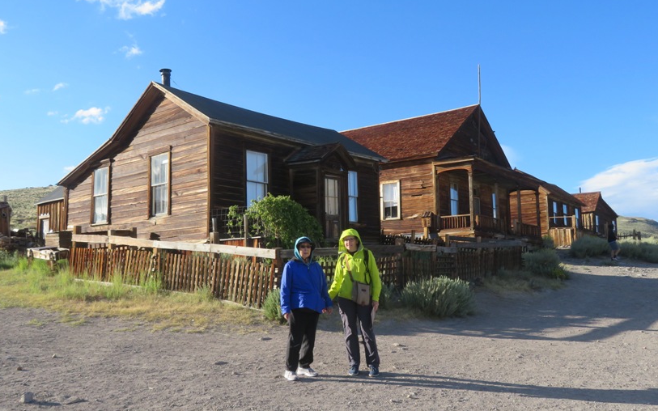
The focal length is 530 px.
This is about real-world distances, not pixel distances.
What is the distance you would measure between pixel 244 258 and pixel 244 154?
557cm

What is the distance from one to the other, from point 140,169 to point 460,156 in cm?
1465

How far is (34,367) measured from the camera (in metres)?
5.98

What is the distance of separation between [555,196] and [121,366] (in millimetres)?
35689

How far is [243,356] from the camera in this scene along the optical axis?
22.4ft

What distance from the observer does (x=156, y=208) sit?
54.4 ft

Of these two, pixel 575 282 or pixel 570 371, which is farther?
pixel 575 282

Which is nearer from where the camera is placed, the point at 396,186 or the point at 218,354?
the point at 218,354

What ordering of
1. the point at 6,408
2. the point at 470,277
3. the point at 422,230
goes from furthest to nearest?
the point at 422,230, the point at 470,277, the point at 6,408

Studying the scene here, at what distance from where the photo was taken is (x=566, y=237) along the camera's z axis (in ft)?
110

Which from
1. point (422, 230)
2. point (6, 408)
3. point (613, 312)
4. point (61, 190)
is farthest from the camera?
point (61, 190)

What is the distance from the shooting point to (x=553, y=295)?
47.8 ft

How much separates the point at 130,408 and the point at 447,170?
19414 millimetres

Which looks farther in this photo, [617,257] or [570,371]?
[617,257]

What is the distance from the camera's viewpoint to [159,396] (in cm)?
503

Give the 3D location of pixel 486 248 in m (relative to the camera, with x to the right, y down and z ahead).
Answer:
(5.49, 1.51, 18.46)

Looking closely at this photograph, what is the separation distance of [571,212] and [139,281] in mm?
37710

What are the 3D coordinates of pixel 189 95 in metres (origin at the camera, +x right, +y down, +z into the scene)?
(-4.49, -3.54, 17.11)

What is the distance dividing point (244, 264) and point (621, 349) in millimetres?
6494

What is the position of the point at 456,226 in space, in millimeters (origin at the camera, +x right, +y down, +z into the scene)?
(5394, 910, 22510)

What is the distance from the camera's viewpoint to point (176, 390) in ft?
17.1

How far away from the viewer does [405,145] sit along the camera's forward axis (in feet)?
83.1

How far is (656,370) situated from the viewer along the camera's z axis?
6739 mm
